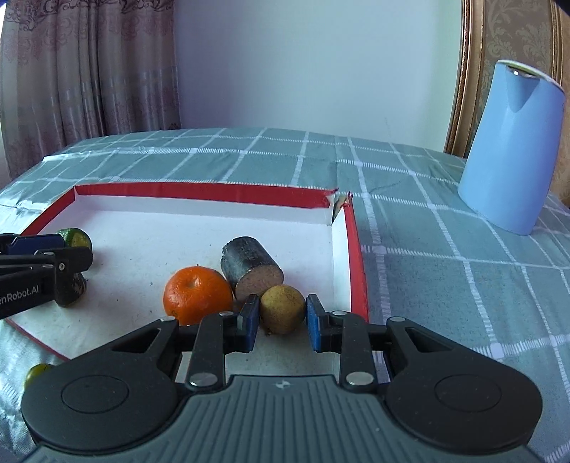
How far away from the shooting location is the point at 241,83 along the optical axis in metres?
1.00

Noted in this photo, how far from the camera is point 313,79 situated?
0.88 meters

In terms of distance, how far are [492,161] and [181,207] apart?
39.5cm

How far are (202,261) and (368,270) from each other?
13.4 cm

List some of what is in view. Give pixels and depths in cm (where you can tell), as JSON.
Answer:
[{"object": "blue jug", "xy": [513, 150]}, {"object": "tangerine", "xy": [198, 294], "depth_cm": 14.3}, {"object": "small yellow-green fruit", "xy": [37, 372]}, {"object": "checked tablecloth", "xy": [427, 256], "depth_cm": 22.2}]

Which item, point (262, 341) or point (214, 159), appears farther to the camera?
point (214, 159)

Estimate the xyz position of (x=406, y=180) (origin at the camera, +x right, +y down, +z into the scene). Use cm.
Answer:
(18.2, -8.5, 35.7)

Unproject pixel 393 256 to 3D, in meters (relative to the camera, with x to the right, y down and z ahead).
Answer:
(0.097, 0.016, 0.221)

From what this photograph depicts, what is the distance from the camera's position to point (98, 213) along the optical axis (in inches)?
10.27

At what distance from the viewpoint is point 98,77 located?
0.71 metres

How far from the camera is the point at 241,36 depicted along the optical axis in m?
0.86

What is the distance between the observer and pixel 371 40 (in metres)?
0.71

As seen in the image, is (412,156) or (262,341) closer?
(262,341)

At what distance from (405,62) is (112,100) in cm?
110.7

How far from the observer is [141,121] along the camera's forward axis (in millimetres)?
1040

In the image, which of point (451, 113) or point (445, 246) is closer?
point (445, 246)

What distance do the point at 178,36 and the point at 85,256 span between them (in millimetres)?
1302

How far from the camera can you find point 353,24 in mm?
696
